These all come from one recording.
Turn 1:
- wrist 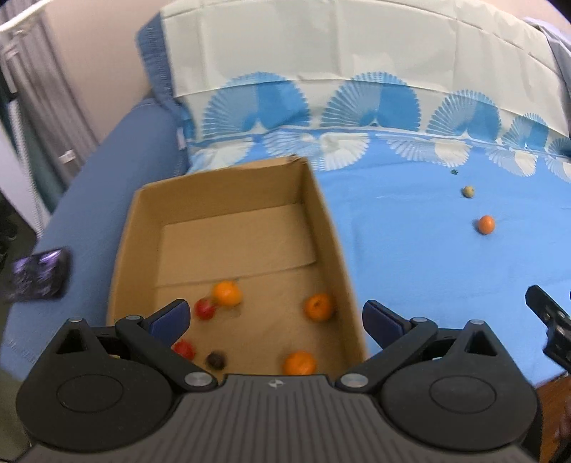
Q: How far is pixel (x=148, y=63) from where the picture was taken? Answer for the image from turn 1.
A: About 49.0cm
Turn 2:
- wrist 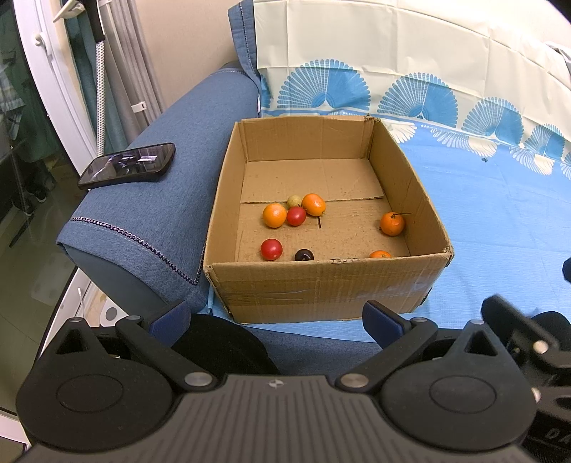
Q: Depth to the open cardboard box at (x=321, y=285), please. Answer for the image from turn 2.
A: About 28.8cm
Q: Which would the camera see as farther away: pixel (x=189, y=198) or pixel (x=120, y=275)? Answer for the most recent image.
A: Pixel (x=189, y=198)
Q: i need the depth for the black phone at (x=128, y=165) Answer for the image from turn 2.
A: About 33.4cm
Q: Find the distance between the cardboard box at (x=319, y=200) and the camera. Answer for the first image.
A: About 35.6cm
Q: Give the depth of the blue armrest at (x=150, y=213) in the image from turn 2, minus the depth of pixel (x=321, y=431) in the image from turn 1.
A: 26.3cm
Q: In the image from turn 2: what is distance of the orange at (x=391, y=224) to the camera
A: About 38.2cm
